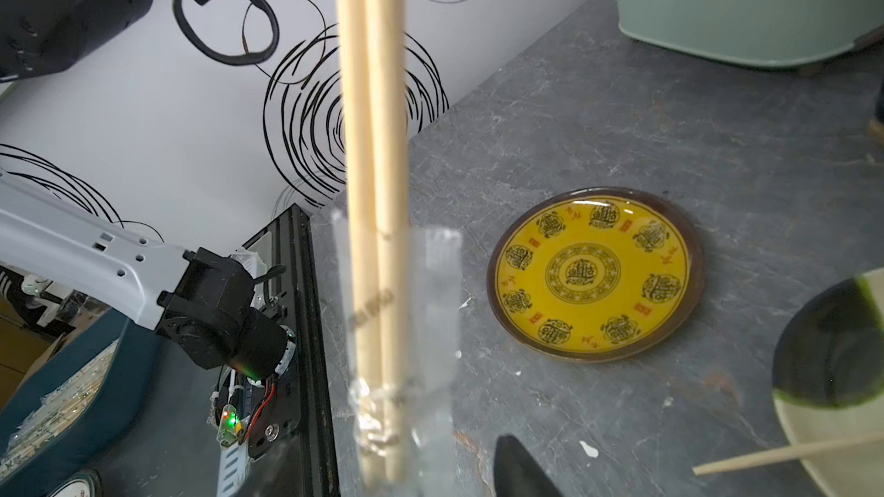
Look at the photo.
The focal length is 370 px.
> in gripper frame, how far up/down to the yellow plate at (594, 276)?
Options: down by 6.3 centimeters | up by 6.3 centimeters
down by 6.3 centimeters
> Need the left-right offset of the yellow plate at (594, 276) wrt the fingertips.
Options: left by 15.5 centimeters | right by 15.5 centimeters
right by 15.5 centimeters
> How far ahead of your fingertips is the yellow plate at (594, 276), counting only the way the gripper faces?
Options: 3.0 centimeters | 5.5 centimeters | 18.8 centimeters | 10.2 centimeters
18.8 centimeters
